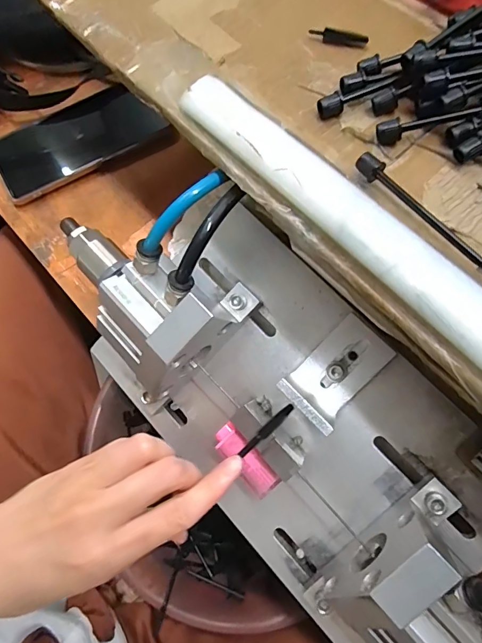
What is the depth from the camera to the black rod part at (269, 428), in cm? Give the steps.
Edges: (239, 456), (293, 405)
True span across the line of sight: about 4.2 cm
Span in pixels = sqrt((293 - 239)^2 + (456 - 405)^2) = 74 px
Focal length: about 410 px
Depth = focal length * true span / span in pixels = 410 * 4.2 / 74 = 23.3 cm
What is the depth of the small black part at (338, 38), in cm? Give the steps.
Edges: (308, 31), (367, 43)
True span across the line of sight: about 3.5 cm
Span in pixels = sqrt((367 - 308)^2 + (43 - 31)^2) = 60 px
Depth = focal length * true span / span in pixels = 410 * 3.5 / 60 = 23.9 cm
